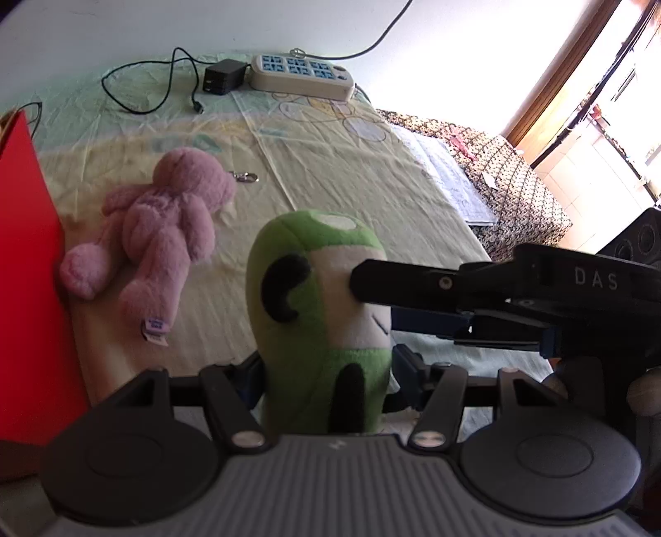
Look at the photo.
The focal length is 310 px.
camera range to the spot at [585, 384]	10 cm.
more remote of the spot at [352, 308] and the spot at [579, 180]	The spot at [579, 180].
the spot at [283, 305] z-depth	11 cm.
